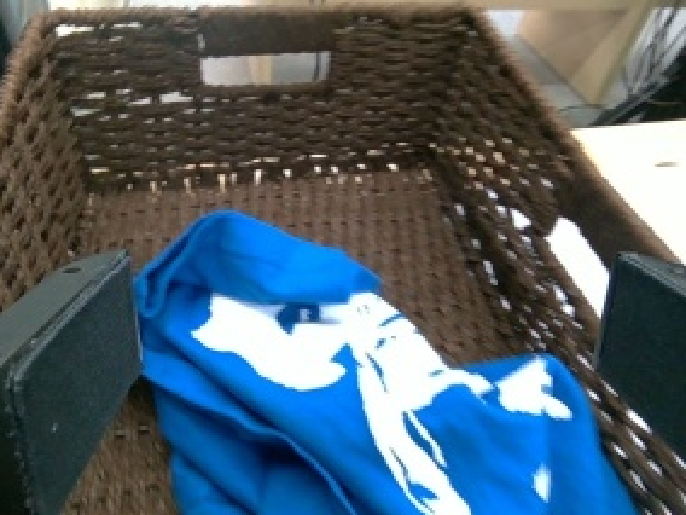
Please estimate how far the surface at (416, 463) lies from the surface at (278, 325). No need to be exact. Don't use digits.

Four inches

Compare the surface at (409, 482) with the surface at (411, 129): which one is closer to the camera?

The surface at (409, 482)

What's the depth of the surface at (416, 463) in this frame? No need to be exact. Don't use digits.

Seven inches

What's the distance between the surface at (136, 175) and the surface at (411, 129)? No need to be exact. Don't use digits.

Eight inches

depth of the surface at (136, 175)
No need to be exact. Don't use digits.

Fourteen inches

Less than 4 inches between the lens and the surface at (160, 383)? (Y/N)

N

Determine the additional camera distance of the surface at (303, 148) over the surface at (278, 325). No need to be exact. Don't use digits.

Five inches

